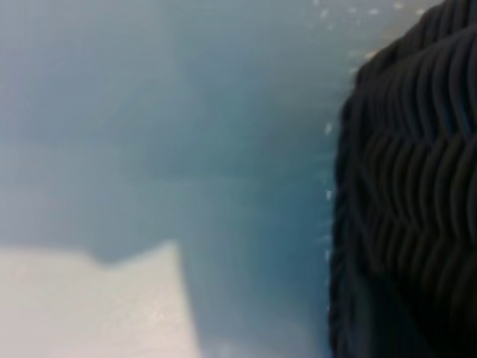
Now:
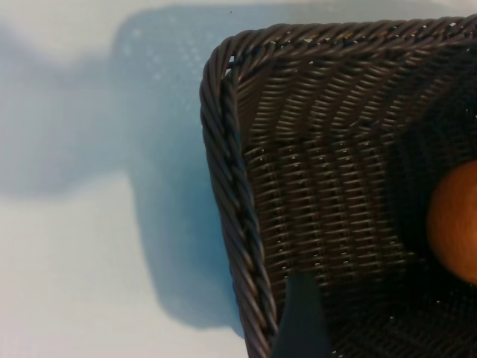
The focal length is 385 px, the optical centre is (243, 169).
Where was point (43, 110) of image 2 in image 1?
out of view
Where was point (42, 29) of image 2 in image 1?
out of view
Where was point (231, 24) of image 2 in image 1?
out of view
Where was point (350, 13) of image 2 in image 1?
out of view
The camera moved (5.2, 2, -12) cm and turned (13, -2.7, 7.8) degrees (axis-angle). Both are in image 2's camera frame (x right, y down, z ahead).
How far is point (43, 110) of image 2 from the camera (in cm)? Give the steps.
Same point in image 1: out of view, so can't triangulate
Estimated depth ≈ 18.1 cm
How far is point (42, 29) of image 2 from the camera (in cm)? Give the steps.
Same point in image 1: out of view, so can't triangulate
Estimated depth ≈ 18.2 cm
